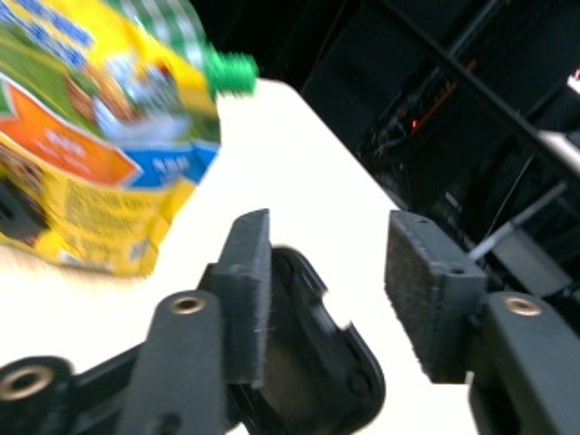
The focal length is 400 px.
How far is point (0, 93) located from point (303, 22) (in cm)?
140.5

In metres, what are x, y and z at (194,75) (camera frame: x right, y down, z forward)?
(-0.041, -0.062, 0.171)

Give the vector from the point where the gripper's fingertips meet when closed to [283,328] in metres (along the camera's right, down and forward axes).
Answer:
(-0.013, 0.036, 0.039)

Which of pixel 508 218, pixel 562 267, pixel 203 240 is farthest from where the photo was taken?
pixel 508 218

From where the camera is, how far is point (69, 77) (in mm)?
165

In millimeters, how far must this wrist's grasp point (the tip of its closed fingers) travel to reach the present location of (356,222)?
395

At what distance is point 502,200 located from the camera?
1.775 meters

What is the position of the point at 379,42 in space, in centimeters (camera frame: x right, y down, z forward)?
(33.4, -65.1, 145.7)

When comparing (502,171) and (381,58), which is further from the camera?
(502,171)

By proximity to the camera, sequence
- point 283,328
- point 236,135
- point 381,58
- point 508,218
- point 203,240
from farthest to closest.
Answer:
point 508,218 > point 381,58 > point 236,135 > point 203,240 > point 283,328

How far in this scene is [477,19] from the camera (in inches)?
68.66

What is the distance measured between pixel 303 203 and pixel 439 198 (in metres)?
1.501

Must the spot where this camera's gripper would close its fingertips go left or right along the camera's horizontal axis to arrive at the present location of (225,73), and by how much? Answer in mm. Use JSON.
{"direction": "left", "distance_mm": 38}

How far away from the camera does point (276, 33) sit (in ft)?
4.951

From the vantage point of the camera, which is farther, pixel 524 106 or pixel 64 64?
pixel 524 106

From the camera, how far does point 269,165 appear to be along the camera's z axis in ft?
1.589

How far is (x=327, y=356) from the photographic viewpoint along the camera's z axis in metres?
0.139

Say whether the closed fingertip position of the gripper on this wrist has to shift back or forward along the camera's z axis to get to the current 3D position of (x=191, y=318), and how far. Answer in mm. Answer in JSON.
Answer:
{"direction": "back", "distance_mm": 47}

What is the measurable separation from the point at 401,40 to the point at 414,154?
68.3 cm

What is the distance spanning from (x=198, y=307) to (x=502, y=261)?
171.4 centimetres

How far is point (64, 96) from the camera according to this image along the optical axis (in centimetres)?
17.0

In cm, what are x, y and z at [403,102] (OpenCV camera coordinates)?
(54.7, -55.5, 189.1)

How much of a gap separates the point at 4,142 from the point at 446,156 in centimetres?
185.4

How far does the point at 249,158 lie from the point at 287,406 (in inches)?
13.95

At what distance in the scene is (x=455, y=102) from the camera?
6.031 ft

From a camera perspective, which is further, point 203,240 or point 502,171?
point 502,171

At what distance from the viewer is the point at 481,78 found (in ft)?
5.911
